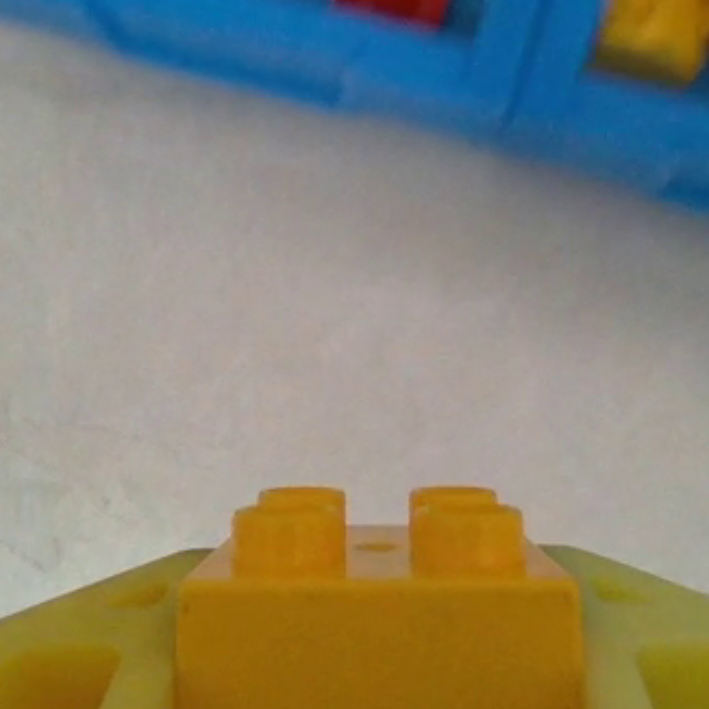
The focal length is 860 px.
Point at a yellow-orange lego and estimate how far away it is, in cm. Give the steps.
Location: (381, 631)
Edge pixels: (177, 640), (581, 640)
Span in the image = 581 - 177 = 404 px
Physical span ≈ 3.2 cm
Depth = focal length * physical span / span in the image = 860 * 3.2 / 404 = 6.8 cm
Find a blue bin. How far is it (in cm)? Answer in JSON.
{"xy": [329, 44], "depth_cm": 20.6}
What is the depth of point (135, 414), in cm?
24.9
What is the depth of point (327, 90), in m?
0.220
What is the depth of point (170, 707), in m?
0.067
